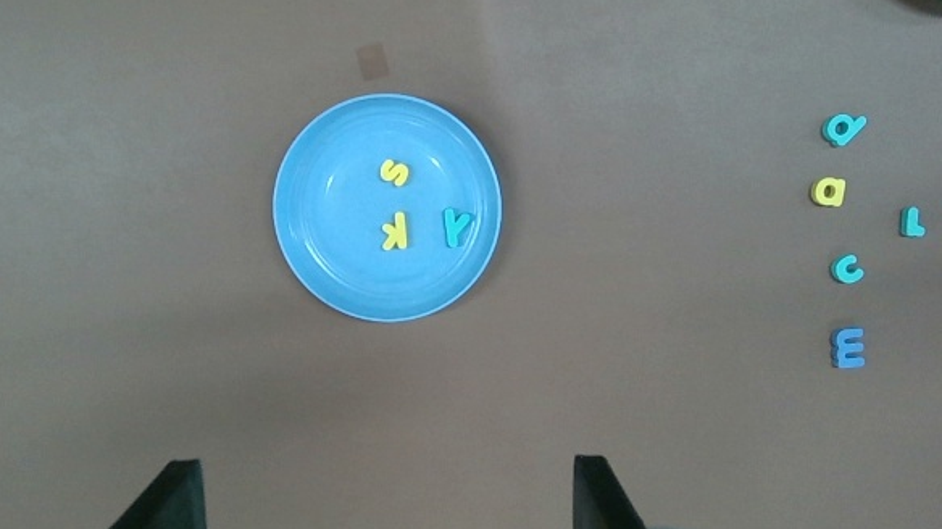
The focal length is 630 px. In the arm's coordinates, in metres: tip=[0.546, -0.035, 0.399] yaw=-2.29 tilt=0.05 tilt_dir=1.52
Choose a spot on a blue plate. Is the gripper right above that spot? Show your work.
Blue plate: pixel (384, 160)
Spot straight below the gripper: (438, 248)
Gap right in the image ~ -0.047 m
Gap up in the image ~ 0.079 m
Image right, in the arm's axes = (cos(yaw), sin(yaw)) = (cos(-2.29), sin(-2.29)) = (-0.659, -0.752)
Image up, in the arm's axes = (-sin(yaw), cos(yaw)) = (0.752, -0.659)
Move = gap right * image right + gap up * image up = -0.047 * (-0.659, -0.752) + 0.079 * (0.752, -0.659) = (0.090, -0.017) m
Goal = tip + move = (0.546, -0.035) + (0.090, -0.017) = (0.636, -0.052) m
Distance to move = sqrt(0.090**2 + (-0.017)**2) = 0.092 m
Lined up (within 0.02 m)? 0.092 >= 0.02, so no
